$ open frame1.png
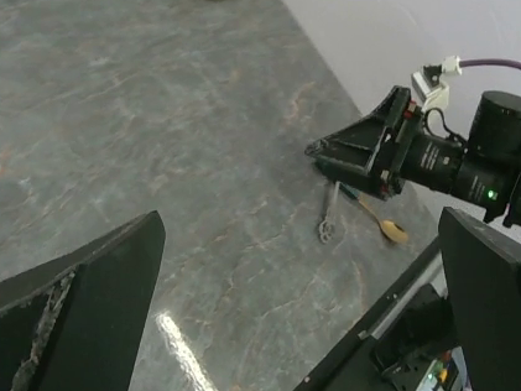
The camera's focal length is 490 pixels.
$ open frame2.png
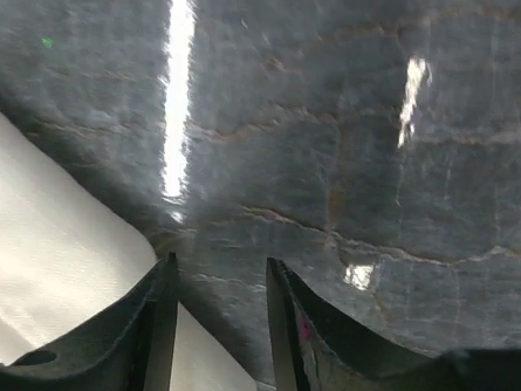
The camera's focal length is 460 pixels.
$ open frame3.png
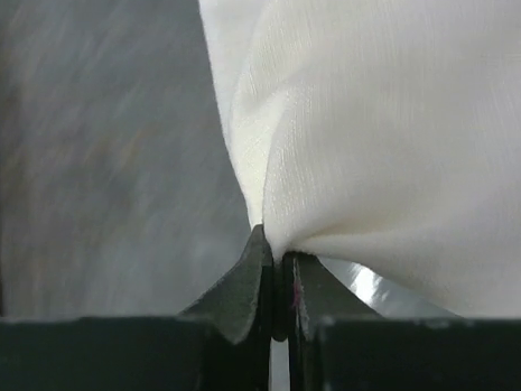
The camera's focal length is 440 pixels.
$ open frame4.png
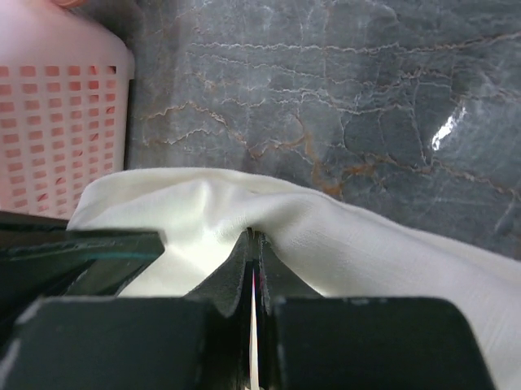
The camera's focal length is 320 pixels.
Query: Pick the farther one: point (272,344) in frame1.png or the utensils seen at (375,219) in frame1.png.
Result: The utensils seen at (375,219) in frame1.png
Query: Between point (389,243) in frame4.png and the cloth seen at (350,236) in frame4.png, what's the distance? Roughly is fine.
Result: ~14 mm
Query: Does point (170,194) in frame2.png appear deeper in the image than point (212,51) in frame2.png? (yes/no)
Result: Yes
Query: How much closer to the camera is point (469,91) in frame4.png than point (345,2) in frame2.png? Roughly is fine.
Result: 31 mm
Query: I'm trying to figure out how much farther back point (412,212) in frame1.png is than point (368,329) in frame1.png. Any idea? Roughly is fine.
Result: ~212 mm
